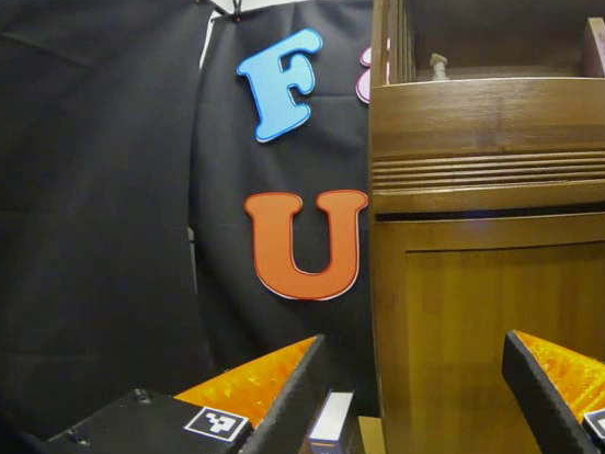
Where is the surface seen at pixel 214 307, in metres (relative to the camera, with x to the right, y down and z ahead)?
(-0.246, 0.241, 0.900)

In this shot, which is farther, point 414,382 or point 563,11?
point 563,11

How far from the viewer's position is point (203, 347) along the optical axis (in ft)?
2.749

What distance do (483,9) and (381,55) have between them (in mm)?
459

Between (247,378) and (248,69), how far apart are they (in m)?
0.948

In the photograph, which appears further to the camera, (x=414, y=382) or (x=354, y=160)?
(x=354, y=160)

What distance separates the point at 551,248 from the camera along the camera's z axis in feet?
0.846

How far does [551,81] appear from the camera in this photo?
24.8 centimetres

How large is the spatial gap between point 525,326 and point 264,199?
0.662 m

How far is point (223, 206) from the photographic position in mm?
864

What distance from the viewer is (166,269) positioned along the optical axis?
78.9cm

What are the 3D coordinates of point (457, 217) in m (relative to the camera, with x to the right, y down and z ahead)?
(0.137, -0.008, 0.290)

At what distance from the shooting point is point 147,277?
29.58 inches

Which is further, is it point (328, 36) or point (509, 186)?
point (328, 36)

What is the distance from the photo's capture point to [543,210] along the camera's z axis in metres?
0.259

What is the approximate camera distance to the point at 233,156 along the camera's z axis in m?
0.868

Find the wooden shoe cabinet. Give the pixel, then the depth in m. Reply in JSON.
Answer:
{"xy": [569, 114], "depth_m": 0.242}

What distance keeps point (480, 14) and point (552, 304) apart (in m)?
0.695
